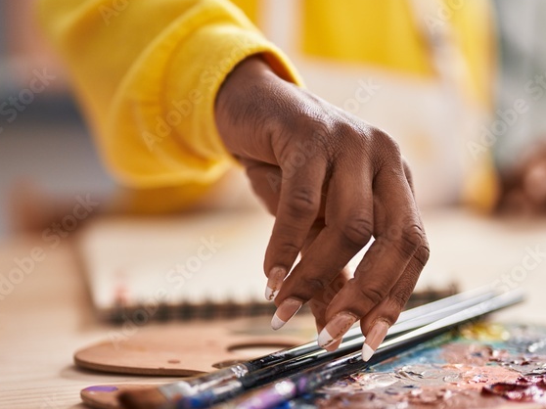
From the lens, the paintbrush at pixel (274, 366) is about 70.8 cm away.
As the crow flies, the spiral notebook at pixel (188, 267) to the paintbrush at pixel (274, 366) is 30.5 cm.
The z-distance from the camera to the spiral notebook at pixel (188, 267) is 100.2 cm.
